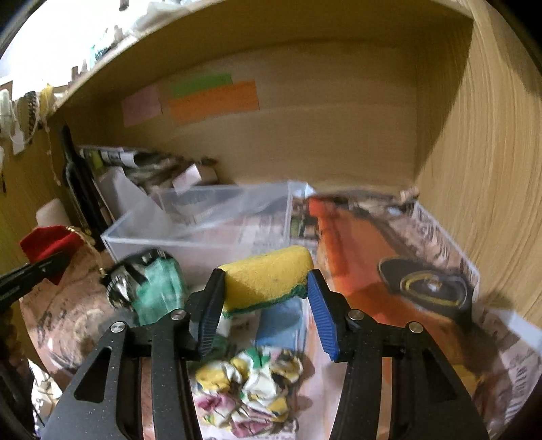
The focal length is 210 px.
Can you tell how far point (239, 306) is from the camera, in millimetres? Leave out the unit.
110
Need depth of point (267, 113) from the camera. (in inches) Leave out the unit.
14.3
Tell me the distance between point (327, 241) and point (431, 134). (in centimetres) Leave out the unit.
26.4
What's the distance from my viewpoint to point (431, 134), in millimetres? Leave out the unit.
243
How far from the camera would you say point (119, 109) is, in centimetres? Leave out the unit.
41.0
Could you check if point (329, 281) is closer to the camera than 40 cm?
yep
